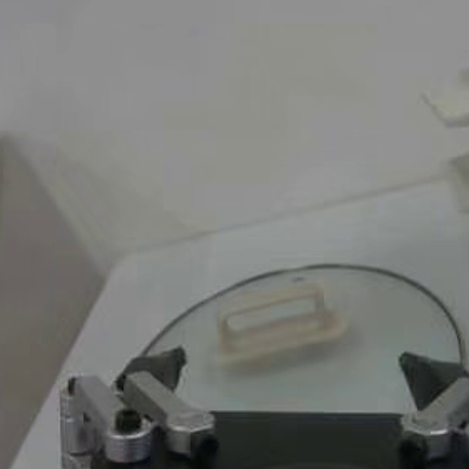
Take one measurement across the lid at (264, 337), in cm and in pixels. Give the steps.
Physical span ≈ 27.1 cm
Edge pixels: (159, 336), (461, 340)
Span in the image = √((461 − 159)² + (340 − 336)²) = 302 px
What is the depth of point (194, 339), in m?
0.501
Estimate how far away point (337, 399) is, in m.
0.402
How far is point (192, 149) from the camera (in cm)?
66.0
